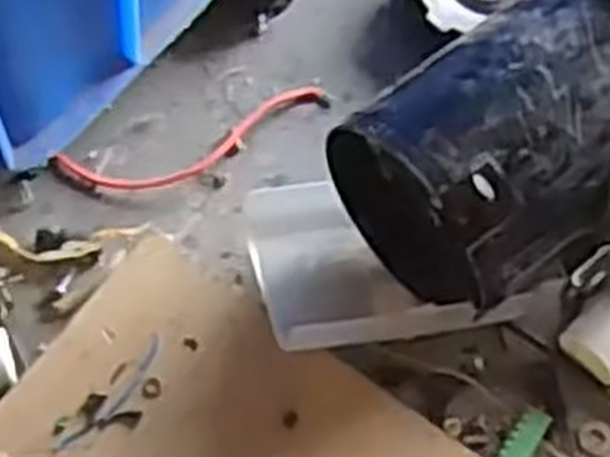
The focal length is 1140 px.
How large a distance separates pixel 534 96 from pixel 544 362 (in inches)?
5.71

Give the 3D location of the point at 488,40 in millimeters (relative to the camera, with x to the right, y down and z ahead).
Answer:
(77, -80, 495)

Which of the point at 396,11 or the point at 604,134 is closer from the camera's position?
the point at 604,134

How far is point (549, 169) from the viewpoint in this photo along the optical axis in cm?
46.7

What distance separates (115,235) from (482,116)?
0.196m

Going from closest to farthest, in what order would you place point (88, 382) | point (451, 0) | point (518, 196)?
point (518, 196)
point (88, 382)
point (451, 0)

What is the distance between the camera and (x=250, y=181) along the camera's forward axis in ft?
1.918

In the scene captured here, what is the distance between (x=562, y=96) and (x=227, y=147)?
0.189 meters

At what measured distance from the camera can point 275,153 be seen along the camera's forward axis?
59.3 cm

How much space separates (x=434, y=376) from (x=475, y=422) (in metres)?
0.028

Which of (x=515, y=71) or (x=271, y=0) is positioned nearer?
(x=515, y=71)

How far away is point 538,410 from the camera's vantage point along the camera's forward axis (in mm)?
535

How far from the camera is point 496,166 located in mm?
458

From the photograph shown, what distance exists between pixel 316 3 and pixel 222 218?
0.143 meters

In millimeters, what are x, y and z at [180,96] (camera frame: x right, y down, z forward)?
(-66, -70, 604)

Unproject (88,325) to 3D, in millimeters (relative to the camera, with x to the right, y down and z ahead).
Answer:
(-100, 45, 522)

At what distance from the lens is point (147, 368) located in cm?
51.4

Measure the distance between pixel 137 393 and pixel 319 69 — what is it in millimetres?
210

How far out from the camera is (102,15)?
0.518 meters

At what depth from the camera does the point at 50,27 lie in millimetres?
492

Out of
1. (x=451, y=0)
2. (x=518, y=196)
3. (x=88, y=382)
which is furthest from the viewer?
(x=451, y=0)

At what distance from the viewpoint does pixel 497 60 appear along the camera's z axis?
48.1cm

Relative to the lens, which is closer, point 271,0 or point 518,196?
point 518,196
